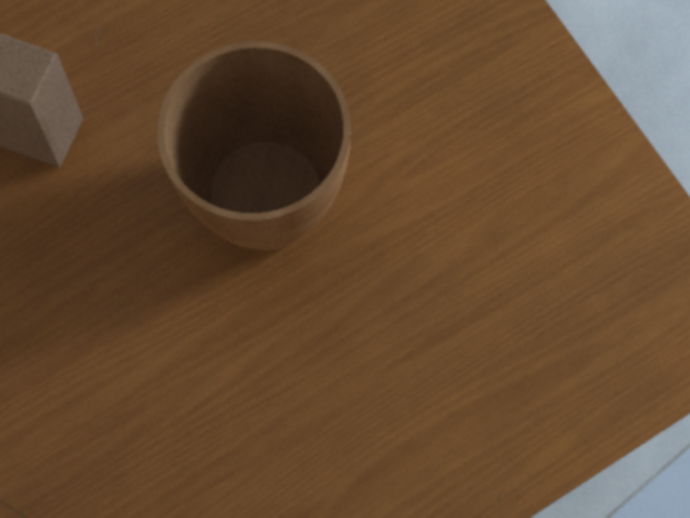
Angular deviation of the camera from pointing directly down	18°
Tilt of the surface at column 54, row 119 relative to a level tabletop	90°
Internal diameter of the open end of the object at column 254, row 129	0.060 m
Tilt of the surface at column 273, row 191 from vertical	90°
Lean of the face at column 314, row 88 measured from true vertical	5°
